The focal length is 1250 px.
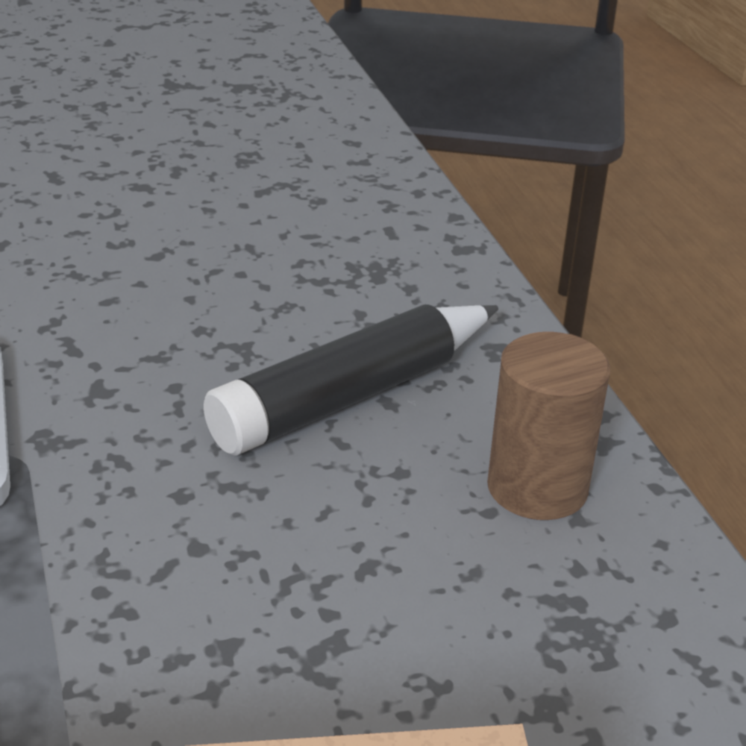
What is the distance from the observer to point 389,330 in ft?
1.135

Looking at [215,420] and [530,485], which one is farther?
[215,420]

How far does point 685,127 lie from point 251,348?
248.2 centimetres

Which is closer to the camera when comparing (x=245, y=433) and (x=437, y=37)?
(x=245, y=433)

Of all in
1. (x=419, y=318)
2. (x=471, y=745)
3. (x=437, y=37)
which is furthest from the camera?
(x=437, y=37)

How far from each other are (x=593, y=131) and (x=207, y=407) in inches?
52.32

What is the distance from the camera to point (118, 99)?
0.508m

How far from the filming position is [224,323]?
1.243ft

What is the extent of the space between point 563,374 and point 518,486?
0.032m

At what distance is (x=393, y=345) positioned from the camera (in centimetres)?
34.4

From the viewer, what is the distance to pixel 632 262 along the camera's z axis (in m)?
2.220

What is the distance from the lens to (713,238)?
7.550ft

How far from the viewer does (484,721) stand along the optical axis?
261 mm

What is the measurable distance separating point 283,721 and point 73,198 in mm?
241

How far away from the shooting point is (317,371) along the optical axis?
33.1 cm

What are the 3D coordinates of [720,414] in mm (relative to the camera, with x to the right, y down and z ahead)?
(520, 62, 1868)

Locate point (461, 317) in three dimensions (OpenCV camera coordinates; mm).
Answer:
(26, -16, 360)
